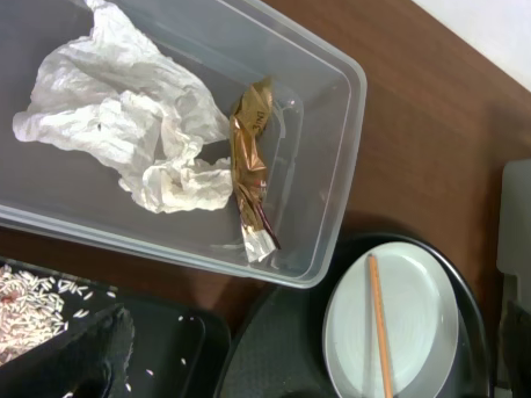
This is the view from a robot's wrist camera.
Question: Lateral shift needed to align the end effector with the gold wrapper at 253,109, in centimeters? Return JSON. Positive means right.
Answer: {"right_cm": -6}

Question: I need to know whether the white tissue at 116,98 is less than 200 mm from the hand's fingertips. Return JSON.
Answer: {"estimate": false}

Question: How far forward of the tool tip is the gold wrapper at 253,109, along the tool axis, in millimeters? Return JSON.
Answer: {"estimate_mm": 256}

